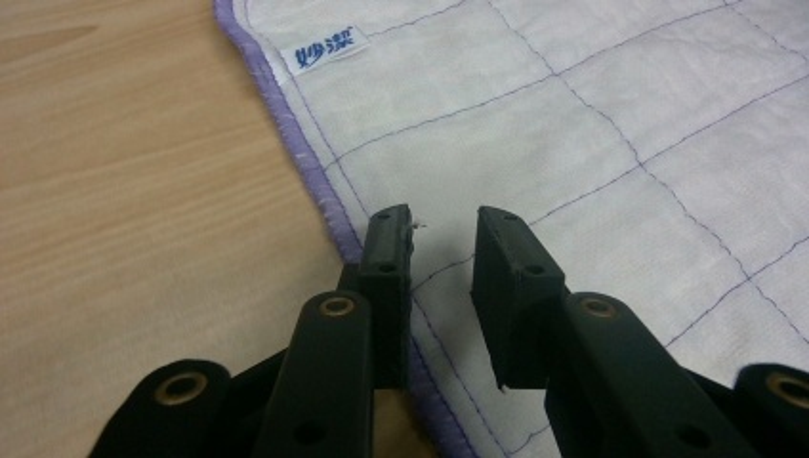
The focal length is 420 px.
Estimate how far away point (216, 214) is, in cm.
11.7
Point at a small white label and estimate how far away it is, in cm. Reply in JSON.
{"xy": [346, 42], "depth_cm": 15.2}
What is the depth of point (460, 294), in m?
0.098
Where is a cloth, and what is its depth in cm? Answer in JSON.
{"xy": [601, 117], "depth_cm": 14.3}
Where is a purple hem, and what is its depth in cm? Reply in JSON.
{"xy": [441, 424], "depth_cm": 9.3}
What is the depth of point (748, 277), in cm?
12.0
